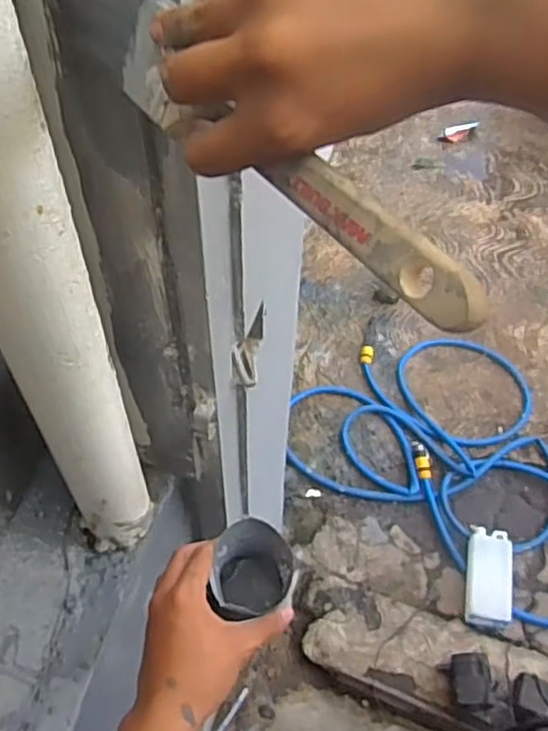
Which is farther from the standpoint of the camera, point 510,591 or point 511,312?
point 511,312

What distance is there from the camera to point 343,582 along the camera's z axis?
1.603 meters

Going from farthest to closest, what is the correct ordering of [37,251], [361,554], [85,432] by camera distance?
[361,554] → [85,432] → [37,251]

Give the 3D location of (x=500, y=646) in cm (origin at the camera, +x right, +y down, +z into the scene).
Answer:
(49.8, 61.5, 152.1)

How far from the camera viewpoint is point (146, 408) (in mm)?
727

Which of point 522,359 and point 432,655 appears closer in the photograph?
point 432,655

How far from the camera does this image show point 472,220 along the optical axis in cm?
230.5

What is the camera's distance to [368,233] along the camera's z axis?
0.763ft

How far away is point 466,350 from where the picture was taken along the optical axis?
6.613 ft

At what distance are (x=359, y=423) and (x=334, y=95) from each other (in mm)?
1652

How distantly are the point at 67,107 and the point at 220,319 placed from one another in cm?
22.9

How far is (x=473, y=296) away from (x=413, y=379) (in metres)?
1.762

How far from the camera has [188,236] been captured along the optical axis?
484 mm

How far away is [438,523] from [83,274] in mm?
1427

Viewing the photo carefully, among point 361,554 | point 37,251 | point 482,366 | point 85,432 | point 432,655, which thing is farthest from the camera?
point 482,366

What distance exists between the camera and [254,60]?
22.4 centimetres

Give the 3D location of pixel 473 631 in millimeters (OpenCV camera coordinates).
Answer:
(448, 594, 1550)

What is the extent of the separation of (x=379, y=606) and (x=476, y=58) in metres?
1.494

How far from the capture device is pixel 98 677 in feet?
2.422

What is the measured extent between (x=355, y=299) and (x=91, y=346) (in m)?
1.659

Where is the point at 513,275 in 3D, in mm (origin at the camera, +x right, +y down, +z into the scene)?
(774, -293, 2179)

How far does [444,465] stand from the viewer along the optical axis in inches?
70.08

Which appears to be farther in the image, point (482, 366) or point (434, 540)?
point (482, 366)
